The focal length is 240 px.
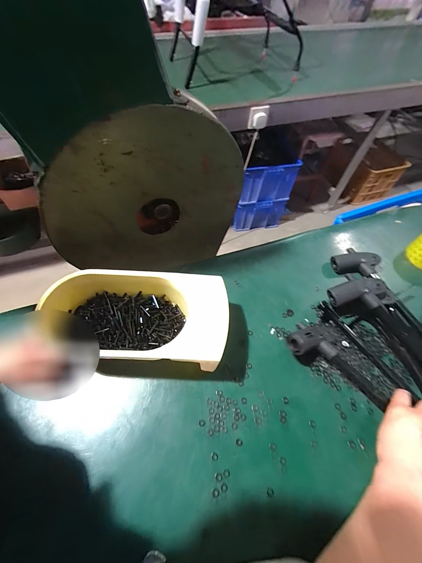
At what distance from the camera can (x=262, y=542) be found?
308 millimetres

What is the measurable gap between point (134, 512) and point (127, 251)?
412 millimetres

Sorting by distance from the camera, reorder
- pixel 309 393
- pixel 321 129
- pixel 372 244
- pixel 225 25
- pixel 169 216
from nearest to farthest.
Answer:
pixel 309 393 < pixel 169 216 < pixel 372 244 < pixel 225 25 < pixel 321 129

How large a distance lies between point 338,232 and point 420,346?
11.35 inches

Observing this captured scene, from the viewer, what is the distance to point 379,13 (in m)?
1.772

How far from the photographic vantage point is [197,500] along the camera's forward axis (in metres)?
0.330

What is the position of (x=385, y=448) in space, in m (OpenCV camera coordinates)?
(0.217, 0.207, 0.302)

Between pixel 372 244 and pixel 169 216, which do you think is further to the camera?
pixel 372 244

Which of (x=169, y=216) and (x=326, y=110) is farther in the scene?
(x=326, y=110)

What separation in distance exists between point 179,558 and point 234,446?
0.449 ft

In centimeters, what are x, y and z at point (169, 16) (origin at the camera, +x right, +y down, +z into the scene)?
(-14.7, -93.1, 85.5)

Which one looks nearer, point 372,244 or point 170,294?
point 170,294

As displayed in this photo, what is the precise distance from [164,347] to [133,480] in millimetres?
184

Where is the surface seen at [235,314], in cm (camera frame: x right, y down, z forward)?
(4.7, 6.3, 47.0)

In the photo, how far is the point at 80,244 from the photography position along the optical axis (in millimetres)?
442

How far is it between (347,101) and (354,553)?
1.304 meters

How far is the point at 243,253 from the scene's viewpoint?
0.548m

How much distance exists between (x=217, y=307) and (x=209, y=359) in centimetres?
8.4

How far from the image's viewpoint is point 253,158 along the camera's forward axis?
120.9 centimetres

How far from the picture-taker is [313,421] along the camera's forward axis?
389mm

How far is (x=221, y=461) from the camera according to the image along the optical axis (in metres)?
0.356

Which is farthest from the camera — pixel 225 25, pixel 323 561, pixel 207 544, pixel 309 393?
pixel 225 25

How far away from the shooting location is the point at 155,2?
0.763m
